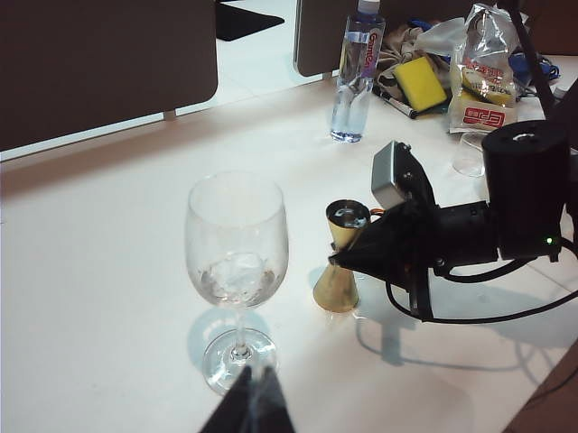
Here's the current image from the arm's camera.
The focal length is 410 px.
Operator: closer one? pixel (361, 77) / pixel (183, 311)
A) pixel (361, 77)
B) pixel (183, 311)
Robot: B
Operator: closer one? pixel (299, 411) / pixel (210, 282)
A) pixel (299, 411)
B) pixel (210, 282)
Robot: B
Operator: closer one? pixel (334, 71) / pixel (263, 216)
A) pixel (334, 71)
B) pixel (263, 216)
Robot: B
